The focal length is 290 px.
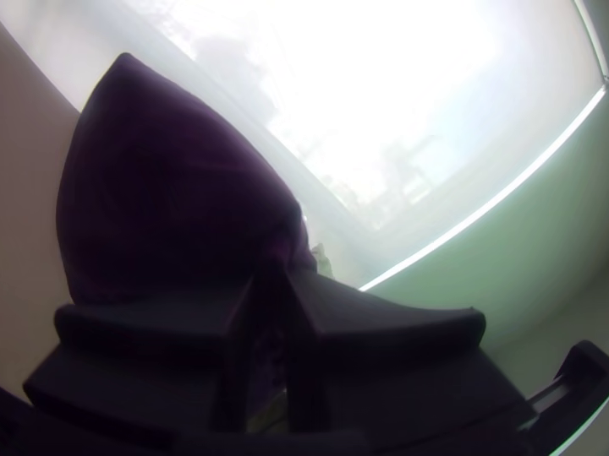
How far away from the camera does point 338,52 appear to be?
1.753 feet

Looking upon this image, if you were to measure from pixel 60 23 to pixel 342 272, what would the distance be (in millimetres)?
1142

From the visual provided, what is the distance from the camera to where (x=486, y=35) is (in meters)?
0.475

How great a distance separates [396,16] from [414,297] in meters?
0.825

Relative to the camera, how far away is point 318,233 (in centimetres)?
80.6

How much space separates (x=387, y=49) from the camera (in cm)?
52.4

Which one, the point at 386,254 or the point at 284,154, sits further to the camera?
the point at 386,254

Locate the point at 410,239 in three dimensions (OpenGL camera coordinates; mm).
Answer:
(309, -39, -808)

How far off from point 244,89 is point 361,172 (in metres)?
0.344

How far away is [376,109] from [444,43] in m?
0.236

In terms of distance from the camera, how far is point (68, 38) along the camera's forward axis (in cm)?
46.2

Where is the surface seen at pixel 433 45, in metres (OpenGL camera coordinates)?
(0.303, 0.393, -0.508)

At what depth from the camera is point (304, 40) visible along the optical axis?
20.50 inches

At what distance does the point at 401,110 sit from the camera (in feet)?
1.979

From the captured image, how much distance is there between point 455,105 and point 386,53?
0.210 meters

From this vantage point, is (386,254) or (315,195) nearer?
(315,195)

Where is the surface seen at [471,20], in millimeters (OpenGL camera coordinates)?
(410, 456, -461)

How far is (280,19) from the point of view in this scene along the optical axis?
49.4 centimetres

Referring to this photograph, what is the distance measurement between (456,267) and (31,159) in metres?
1.130

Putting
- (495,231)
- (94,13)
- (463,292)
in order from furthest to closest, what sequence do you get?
1. (463,292)
2. (495,231)
3. (94,13)

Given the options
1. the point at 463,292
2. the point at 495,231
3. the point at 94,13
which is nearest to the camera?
the point at 94,13

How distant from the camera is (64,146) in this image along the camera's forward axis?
0.422 metres

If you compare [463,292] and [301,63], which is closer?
[301,63]
